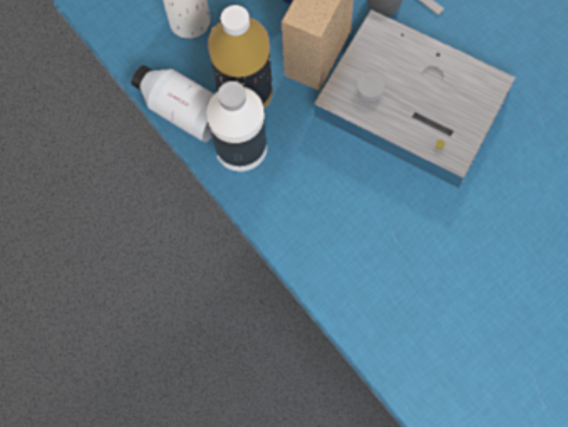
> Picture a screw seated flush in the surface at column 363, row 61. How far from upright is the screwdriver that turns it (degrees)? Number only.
0
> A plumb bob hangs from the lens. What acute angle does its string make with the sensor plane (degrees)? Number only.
72
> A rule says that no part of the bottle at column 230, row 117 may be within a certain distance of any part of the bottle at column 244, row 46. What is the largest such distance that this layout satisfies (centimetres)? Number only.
1
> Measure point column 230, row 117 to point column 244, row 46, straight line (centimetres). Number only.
8
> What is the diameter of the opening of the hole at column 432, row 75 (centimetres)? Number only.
3
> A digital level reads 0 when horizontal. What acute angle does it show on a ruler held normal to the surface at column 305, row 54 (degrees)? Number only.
0
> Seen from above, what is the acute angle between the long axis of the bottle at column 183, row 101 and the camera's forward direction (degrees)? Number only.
52
